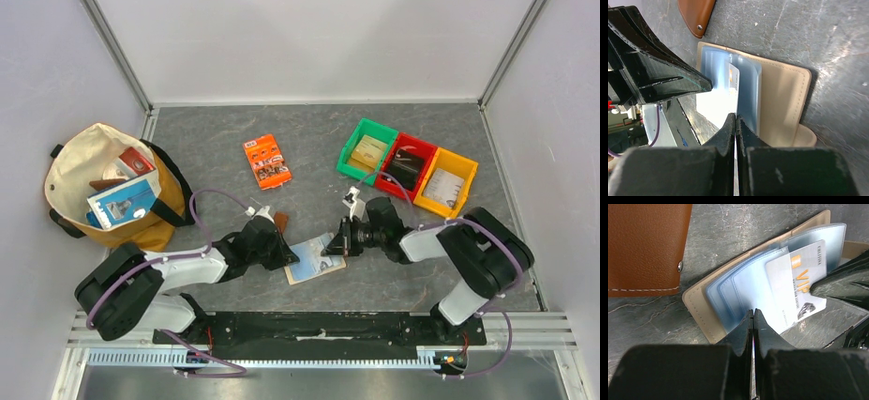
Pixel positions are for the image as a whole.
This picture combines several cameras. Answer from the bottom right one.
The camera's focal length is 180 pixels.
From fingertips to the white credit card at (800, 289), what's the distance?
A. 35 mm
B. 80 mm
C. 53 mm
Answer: C
